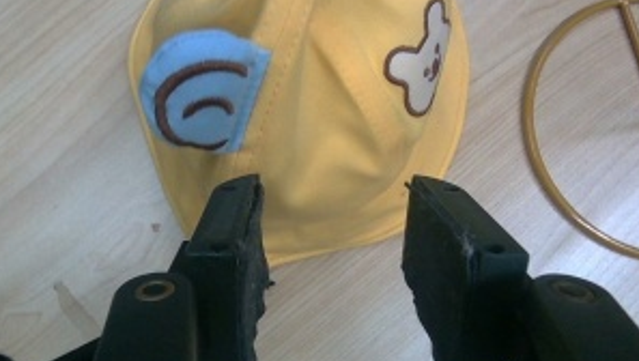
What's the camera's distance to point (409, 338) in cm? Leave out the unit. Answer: 25.4
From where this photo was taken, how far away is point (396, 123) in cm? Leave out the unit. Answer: 19.9
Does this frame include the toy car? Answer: no
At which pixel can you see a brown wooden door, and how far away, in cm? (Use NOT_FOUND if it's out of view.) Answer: NOT_FOUND
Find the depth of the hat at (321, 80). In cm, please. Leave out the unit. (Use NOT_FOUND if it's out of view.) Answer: 18.3
